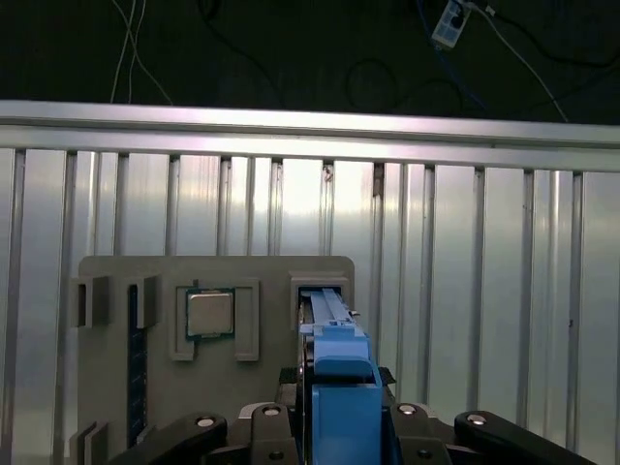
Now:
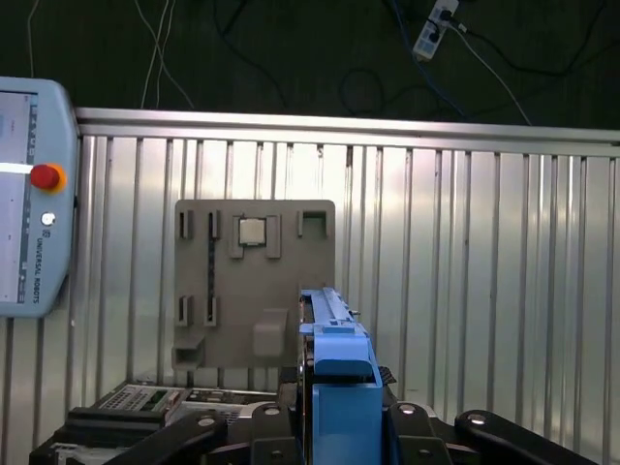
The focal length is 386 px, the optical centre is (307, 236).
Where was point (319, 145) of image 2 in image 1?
[326, 161]
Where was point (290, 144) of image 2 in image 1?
[277, 160]
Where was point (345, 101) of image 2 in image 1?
[351, 97]
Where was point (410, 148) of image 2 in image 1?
[479, 166]
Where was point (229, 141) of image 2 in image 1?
[174, 154]
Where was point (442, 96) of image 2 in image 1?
[466, 92]
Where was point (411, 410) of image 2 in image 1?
on the gripper
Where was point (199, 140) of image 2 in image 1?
[123, 152]
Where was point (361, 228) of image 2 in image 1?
[399, 301]
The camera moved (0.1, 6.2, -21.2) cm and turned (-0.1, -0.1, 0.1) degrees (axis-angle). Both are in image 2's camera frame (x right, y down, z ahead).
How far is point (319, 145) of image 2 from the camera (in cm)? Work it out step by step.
Same point in image 1: (326, 161)
Lens distortion: small
Corrected for the turn = (326, 161) rotated by (0.1, 0.1, -0.1) degrees = (327, 160)
Shift in y = 160 - 145 = 15 px
Pixels from centre = 160 - 236 = -76 px
Depth = (focal length * move down - pixels from centre * move ahead) / shift = (386 * 6.2 - (-76) * (-21.2)) / 15 = (2393.2 - 1611.2) / 15 = 782 / 15 = 52.1 cm
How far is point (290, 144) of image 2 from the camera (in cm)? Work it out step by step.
Same point in image 1: (277, 160)
Lens distortion: small
Corrected for the turn = (277, 160) rotated by (0.1, 0.1, -0.1) degrees = (278, 159)
Shift in y = 159 - 144 = 15 px
Pixels from centre = 159 - 236 = -77 px
Depth = (focal length * move down - pixels from centre * move ahead) / shift = (386 * 6.2 - (-77) * (-21.2)) / 15 = (2393.2 - 1632.4) / 15 = 760.8 / 15 = 50.7 cm
